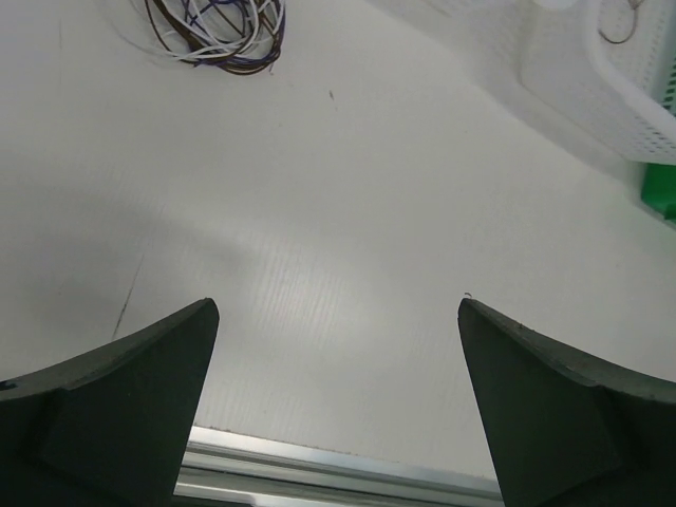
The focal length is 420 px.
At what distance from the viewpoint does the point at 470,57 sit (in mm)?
377

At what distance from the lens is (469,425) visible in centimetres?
39.1

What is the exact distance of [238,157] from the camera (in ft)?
1.004

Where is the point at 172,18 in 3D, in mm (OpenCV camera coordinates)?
(-102, -167, 277)

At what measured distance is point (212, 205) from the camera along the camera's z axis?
0.301 m

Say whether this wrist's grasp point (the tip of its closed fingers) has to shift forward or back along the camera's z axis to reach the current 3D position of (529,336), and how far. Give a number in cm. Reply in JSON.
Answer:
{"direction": "back", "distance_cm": 4.8}

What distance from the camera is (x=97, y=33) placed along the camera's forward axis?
27.2cm

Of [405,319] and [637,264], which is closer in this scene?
[405,319]

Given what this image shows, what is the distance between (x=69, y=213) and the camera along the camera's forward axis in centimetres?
26.9

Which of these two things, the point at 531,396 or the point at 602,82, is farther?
the point at 602,82

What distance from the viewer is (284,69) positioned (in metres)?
0.316

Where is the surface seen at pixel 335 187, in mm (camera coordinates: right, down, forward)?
(8, -63, 334)

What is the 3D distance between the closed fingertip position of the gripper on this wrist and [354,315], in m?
0.198

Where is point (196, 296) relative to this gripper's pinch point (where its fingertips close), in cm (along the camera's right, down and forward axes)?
(-9.1, 0.5, 15.0)

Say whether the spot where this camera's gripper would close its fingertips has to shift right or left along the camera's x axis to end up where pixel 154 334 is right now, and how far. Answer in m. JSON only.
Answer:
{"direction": "left", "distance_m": 0.042}

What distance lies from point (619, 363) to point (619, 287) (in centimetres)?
8.8

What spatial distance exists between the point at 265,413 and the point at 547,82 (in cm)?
38.4

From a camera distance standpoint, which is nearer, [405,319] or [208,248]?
[208,248]

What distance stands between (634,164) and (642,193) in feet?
0.119

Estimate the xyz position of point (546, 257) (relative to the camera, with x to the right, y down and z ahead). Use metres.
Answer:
(0.230, -0.008, 0.419)

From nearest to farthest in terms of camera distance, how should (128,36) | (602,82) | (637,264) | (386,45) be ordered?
(128,36) → (602,82) → (386,45) → (637,264)

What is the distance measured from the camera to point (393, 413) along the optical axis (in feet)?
1.186

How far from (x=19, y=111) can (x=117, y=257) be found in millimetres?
106

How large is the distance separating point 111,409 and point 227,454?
258 millimetres

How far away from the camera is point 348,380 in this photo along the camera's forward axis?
1.131 ft

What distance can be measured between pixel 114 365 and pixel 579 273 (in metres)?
0.474

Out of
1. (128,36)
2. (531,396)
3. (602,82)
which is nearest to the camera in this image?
(531,396)
